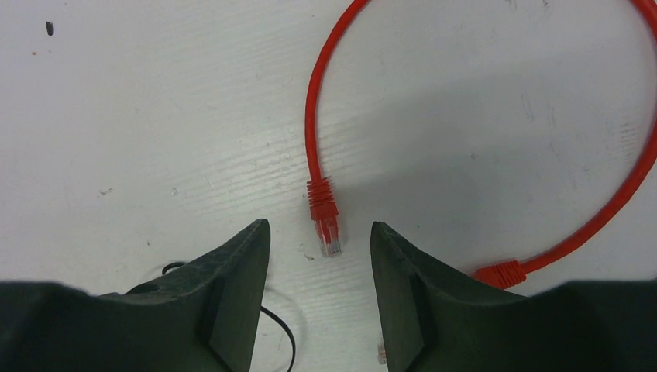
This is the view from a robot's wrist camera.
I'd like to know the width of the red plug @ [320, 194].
roughly 1.4 centimeters
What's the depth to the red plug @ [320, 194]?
roughly 18.5 centimeters
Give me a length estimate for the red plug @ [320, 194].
roughly 4.4 centimeters
